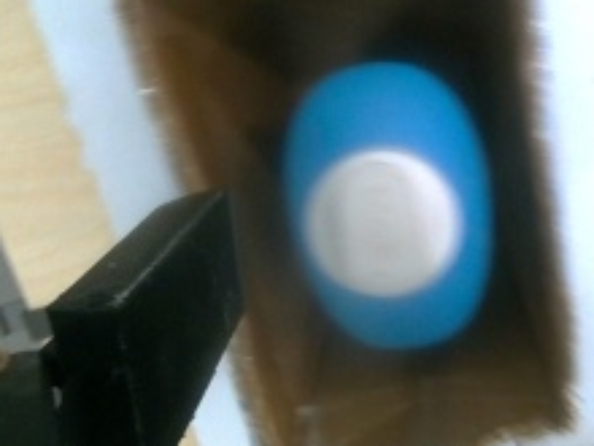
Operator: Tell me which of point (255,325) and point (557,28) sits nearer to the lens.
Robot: point (255,325)
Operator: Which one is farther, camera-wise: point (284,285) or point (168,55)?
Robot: point (284,285)
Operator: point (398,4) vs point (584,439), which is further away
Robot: point (584,439)
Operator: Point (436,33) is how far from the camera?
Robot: 284 millimeters
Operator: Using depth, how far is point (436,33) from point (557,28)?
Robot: 61 millimeters
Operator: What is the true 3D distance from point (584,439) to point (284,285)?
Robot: 236 millimeters
